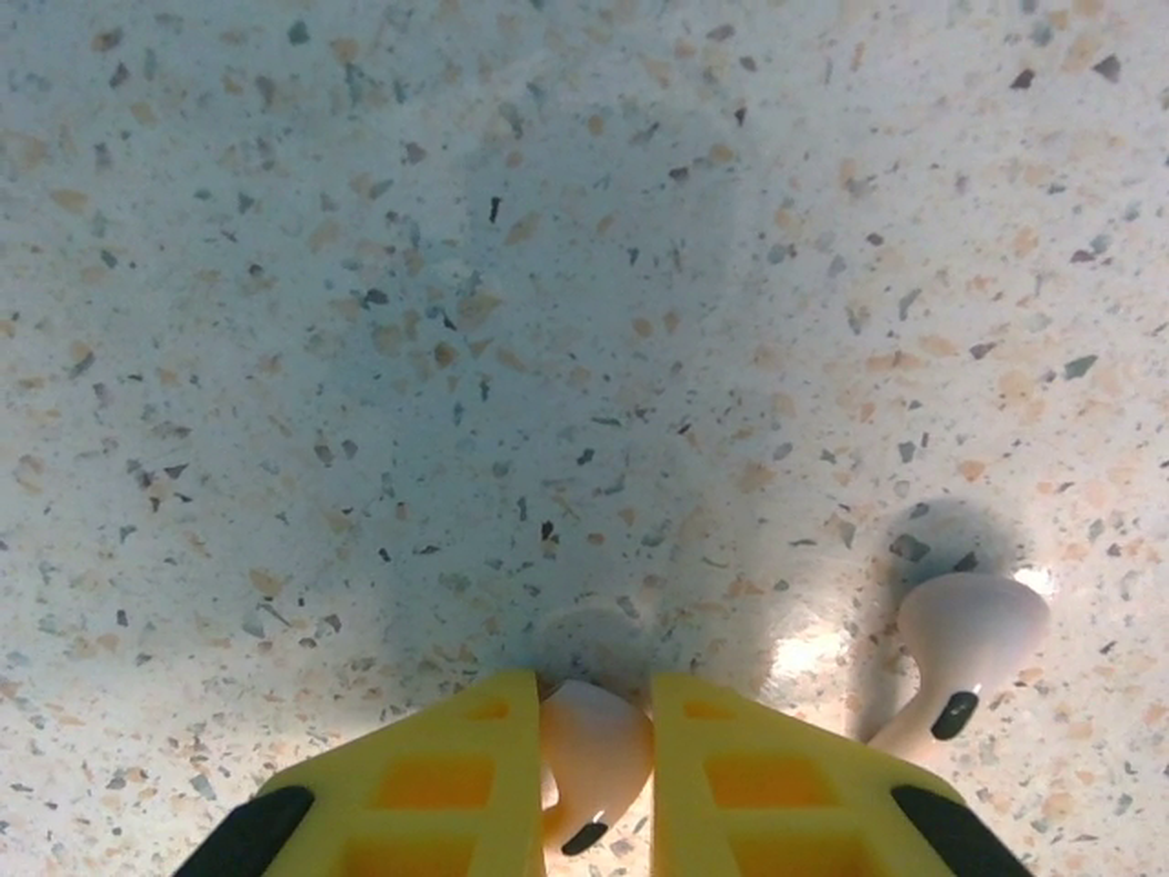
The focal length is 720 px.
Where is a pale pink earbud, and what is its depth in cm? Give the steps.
Location: (596, 753)
Endpoints: (597, 686), (597, 839)
Size in pixels = 839 - 686 = 153 px
Real size: about 1.8 cm
Depth = focal length * real size / size in pixels = 720 * 1.8 / 153 = 8.5 cm
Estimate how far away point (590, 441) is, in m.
0.09
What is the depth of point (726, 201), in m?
0.08
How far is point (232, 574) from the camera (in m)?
0.09
